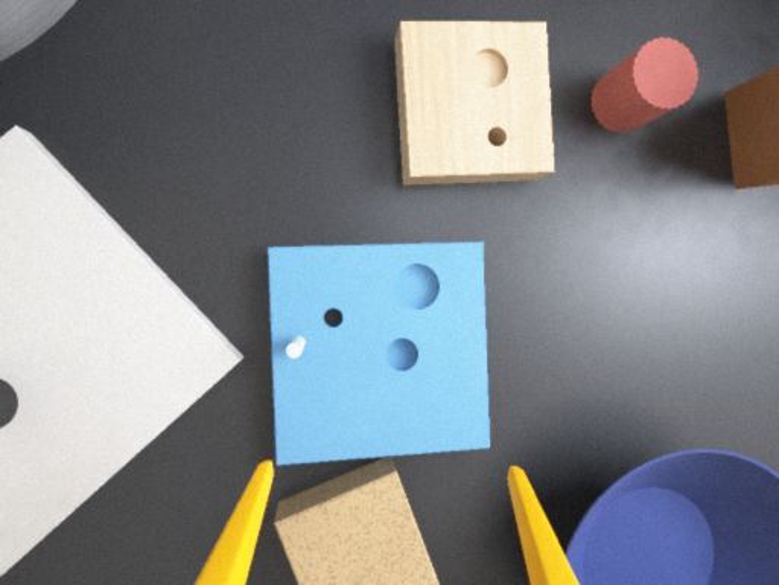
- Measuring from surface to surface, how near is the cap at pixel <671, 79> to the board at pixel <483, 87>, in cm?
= 2.7
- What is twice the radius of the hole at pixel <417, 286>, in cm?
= 1.9
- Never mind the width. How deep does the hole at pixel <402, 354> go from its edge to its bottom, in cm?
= 0.6
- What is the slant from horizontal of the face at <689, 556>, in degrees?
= 0
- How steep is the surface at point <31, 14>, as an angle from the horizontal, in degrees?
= 70
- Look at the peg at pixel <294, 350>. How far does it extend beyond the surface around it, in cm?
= 2.6
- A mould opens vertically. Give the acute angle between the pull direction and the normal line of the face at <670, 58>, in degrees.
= 0
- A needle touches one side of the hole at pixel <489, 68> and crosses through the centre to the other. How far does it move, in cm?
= 1.6
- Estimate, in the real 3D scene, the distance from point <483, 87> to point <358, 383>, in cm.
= 12.9
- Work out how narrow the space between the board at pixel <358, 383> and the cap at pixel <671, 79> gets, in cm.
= 7.9
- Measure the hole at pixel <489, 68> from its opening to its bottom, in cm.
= 0.4
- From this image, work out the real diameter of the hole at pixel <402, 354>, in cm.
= 1.4
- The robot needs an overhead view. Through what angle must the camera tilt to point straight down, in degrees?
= 7
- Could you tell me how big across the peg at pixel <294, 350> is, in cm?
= 0.5
